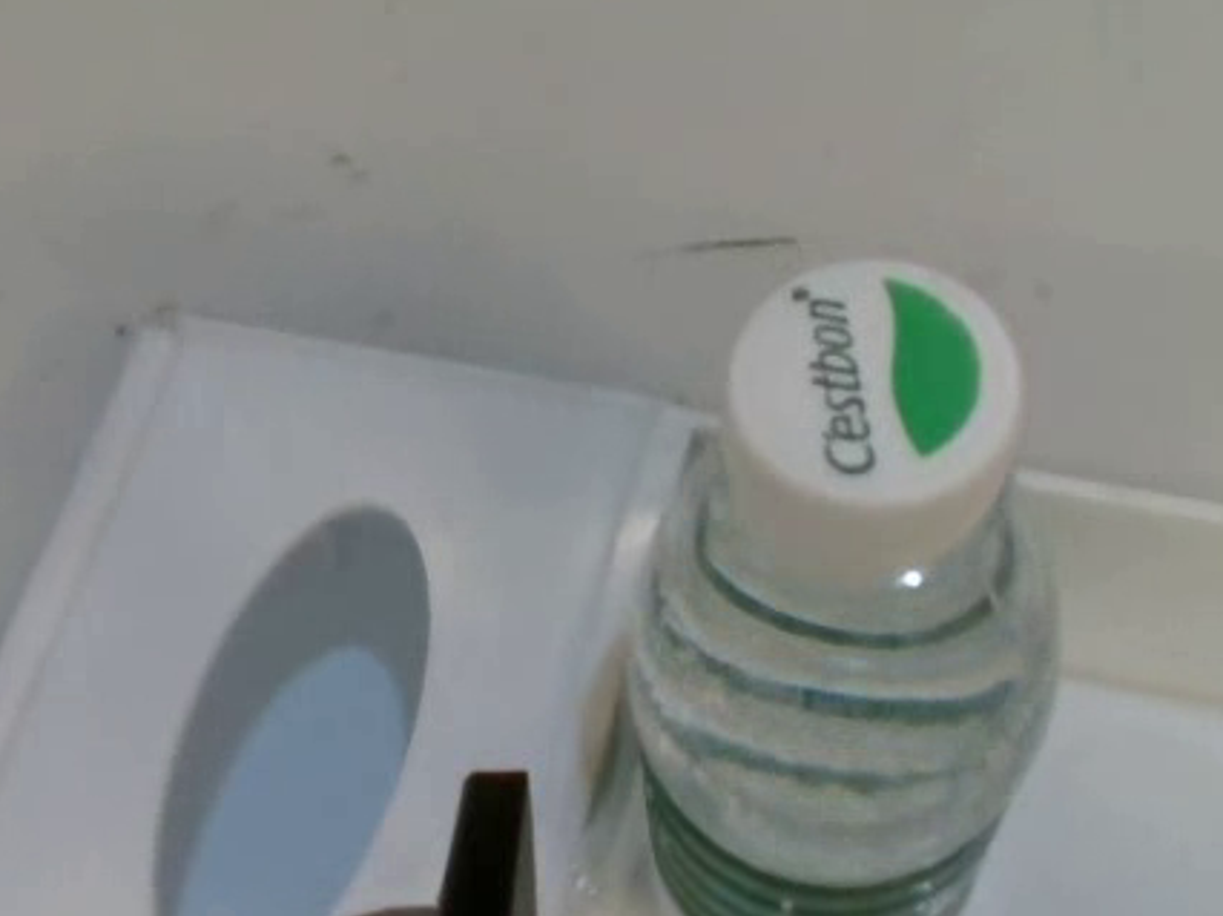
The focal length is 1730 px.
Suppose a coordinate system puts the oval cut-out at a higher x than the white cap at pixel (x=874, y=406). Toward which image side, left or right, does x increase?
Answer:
left
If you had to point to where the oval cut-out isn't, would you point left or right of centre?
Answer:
right
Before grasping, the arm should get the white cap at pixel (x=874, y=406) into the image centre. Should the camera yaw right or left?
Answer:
right
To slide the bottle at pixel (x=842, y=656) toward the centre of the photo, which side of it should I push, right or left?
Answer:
right
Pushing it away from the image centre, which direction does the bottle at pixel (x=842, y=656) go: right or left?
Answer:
right
